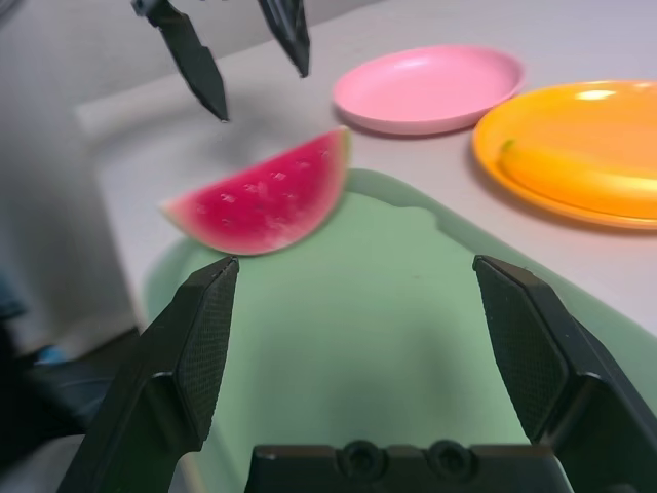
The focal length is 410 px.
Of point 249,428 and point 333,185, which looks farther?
point 333,185

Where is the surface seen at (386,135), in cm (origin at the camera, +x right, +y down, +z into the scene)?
(6.3, -11.1, 40.2)

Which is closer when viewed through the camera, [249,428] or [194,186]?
[249,428]

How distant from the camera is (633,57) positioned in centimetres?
42.3

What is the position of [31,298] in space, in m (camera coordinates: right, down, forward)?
(-0.669, 0.120, 0.916)

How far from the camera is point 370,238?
28.9cm

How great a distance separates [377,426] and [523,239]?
15.7cm

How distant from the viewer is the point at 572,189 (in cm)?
25.8

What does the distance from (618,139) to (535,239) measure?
140 mm

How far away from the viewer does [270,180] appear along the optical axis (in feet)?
0.934

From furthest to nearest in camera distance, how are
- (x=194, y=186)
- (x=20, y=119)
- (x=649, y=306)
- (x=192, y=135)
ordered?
(x=20, y=119) > (x=192, y=135) > (x=194, y=186) > (x=649, y=306)

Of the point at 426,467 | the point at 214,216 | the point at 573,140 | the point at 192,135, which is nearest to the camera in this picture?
the point at 426,467

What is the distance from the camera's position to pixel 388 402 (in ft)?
0.647

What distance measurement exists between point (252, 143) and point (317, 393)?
308 mm

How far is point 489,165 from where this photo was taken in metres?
0.301

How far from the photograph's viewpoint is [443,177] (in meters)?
0.332

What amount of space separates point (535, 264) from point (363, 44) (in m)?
0.510

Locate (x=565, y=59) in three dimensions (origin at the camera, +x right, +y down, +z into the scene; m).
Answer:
(0.274, -0.212, 0.453)

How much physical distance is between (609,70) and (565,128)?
0.138 m

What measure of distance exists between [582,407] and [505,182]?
234 mm

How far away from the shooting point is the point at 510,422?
0.179 m

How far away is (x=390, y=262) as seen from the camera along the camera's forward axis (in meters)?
0.268

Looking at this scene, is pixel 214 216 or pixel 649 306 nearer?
pixel 649 306
